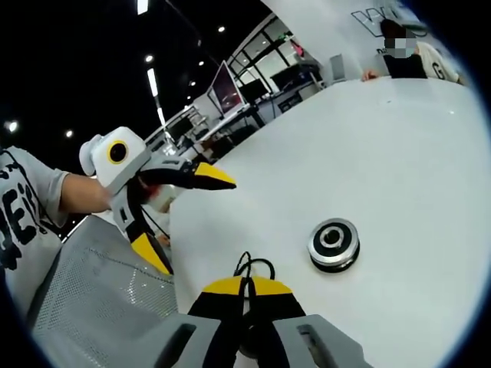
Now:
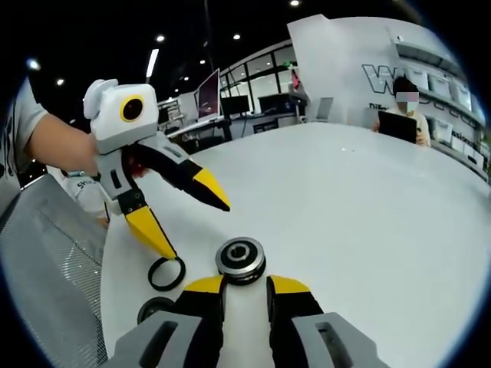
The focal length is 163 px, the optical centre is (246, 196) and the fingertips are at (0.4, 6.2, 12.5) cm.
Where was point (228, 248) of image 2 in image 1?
[320, 233]
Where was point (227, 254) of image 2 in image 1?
[320, 241]
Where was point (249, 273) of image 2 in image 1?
[348, 258]
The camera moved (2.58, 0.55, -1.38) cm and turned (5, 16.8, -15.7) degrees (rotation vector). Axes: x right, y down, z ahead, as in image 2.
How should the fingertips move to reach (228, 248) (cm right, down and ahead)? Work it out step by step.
Match in image 1: (320, 233)
Lens distortion: too large to triangulate
Depth ≈ 13.8 cm
Right of the camera ≈ -1.6 cm
Down from the camera ≈ 4.6 cm
From the fingertips = (right, down, depth) - fingertips = (-1.6, 4.6, 13.8) - (0.4, 6.2, 12.5) = (-2.0, -1.6, 1.3) cm
Is that point where the fingertips would close? maybe
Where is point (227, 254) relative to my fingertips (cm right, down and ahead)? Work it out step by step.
Match in image 1: (320, 241)
Lens distortion: too large to triangulate
Depth ≈ 13.2 cm
Right of the camera ≈ -1.6 cm
Down from the camera ≈ 5.0 cm
From the fingertips = (right, down, depth) - fingertips = (-1.6, 5.0, 13.2) - (0.4, 6.2, 12.5) = (-2.0, -1.2, 0.7) cm
Is that point where the fingertips would close? maybe
